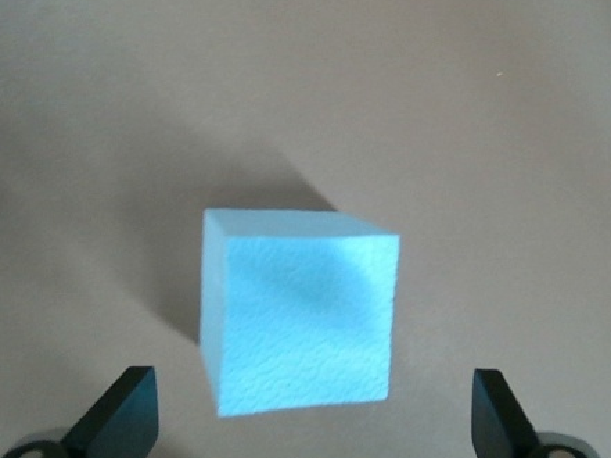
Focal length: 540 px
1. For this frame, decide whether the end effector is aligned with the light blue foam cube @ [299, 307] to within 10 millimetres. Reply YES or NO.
NO
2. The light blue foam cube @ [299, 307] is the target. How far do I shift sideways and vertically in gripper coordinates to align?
left by 5 millimetres / up by 25 millimetres
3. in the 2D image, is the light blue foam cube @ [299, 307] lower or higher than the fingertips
higher
